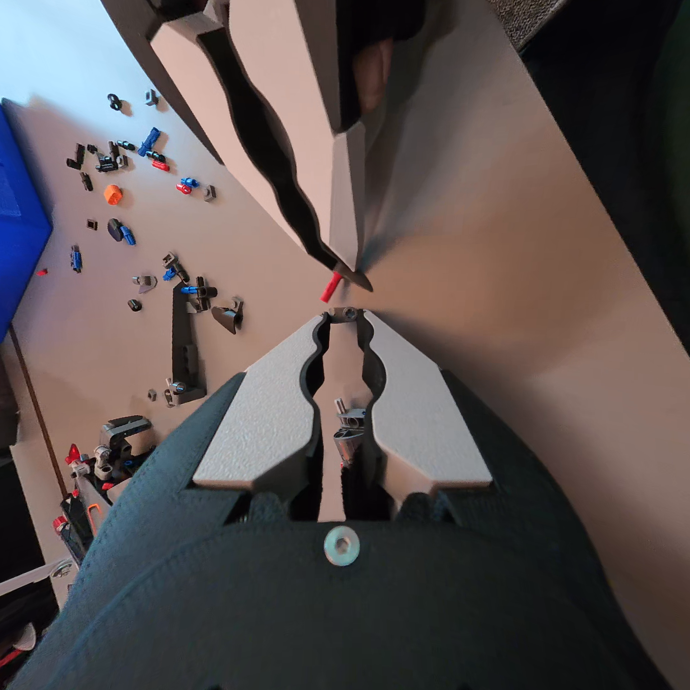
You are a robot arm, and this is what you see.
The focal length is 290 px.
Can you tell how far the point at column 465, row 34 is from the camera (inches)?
Somewhere near 4.6 inches.
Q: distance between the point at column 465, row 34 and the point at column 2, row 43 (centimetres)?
Approximately 50.0 centimetres.
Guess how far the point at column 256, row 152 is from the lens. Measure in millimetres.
Roughly 113 millimetres from the viewpoint.
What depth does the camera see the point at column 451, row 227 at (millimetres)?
That's 129 millimetres.
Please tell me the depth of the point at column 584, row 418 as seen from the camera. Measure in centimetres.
That's 11.4 centimetres.
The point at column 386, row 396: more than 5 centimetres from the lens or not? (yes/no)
yes
